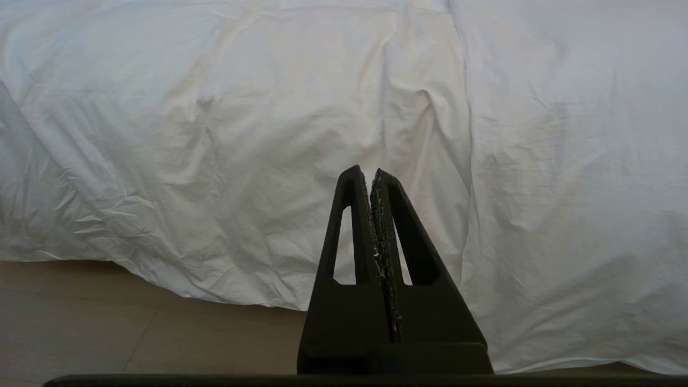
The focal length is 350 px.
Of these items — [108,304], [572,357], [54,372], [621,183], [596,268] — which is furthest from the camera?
[108,304]

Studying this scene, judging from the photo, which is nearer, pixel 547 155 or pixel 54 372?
pixel 547 155

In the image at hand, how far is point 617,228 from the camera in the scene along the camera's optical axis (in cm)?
41.0

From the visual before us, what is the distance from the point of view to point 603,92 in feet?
1.325

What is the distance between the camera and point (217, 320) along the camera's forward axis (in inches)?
33.27

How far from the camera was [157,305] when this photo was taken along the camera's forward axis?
87.4 cm

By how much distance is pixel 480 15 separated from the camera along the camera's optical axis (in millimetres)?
546

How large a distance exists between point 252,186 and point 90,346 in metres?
0.647

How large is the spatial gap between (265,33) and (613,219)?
1.840ft

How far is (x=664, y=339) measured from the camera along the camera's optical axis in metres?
0.449

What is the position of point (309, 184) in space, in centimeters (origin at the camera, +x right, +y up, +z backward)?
(-5.3, 1.6, -51.3)

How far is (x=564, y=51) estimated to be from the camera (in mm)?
437

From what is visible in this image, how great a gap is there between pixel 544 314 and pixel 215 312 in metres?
0.717

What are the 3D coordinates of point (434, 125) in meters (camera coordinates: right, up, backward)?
(0.117, 0.091, -0.455)

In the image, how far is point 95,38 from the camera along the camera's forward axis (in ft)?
1.896

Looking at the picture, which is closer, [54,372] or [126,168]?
[126,168]

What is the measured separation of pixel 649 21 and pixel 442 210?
35.2 cm

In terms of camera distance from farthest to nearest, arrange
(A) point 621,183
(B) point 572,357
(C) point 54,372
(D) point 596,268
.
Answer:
1. (C) point 54,372
2. (B) point 572,357
3. (D) point 596,268
4. (A) point 621,183

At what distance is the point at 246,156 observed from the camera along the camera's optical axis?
0.514 meters

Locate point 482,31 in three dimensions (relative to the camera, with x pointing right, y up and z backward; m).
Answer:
(0.201, 0.240, -0.507)

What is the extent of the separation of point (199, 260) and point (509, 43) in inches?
23.05

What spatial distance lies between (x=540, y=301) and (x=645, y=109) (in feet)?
0.896
